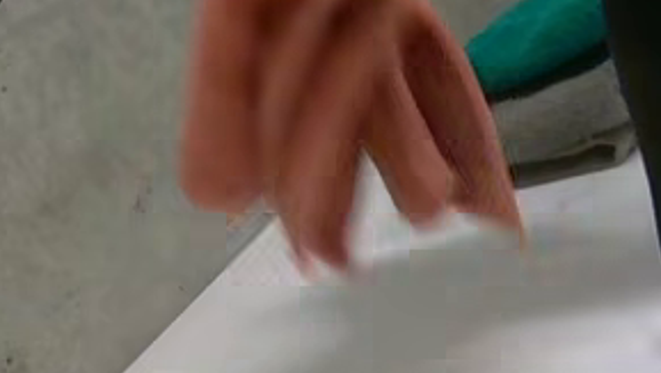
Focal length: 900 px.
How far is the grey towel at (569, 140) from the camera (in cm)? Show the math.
True size ~ 6.6 cm
Endpoints: (551, 85), (580, 172)
Apparent size = sqrt((580 - 551)**2 + (172 - 85)**2) = 92 px
Depth = focal length * true size / apparent size = 900 * 6.6 / 92 = 64.6 cm
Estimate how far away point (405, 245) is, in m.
0.684
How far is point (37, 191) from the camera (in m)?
0.785
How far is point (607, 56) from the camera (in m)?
0.597
